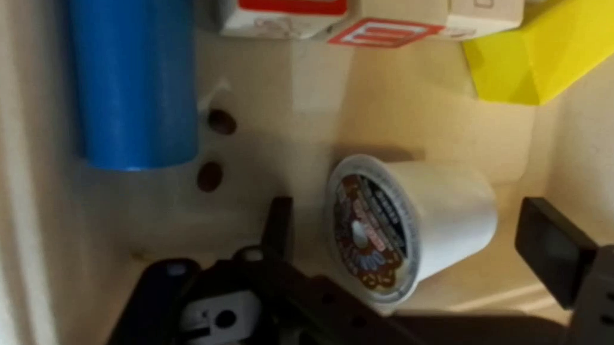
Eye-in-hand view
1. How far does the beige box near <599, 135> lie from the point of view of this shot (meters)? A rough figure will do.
0.19 m
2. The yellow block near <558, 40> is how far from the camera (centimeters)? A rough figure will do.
15 cm
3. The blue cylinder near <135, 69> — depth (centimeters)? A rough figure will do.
11 cm
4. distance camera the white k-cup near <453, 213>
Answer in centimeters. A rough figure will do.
13 cm
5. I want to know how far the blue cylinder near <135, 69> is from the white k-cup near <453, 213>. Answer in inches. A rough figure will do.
4 in
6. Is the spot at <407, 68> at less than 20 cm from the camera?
yes
